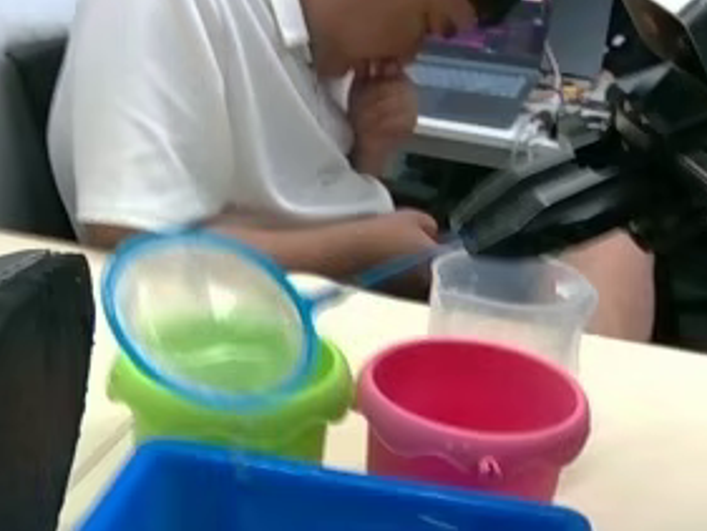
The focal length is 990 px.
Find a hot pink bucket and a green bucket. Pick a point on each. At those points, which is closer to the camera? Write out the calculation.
Hot pink bucket: at (421, 391), depth ≈ 48.6 cm
Green bucket: at (293, 429), depth ≈ 44.1 cm
Compare the depths: 44.1 < 48.6
Closer to the camera: green bucket
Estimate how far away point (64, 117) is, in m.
0.933
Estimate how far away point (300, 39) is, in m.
0.956
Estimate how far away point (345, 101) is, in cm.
106.2
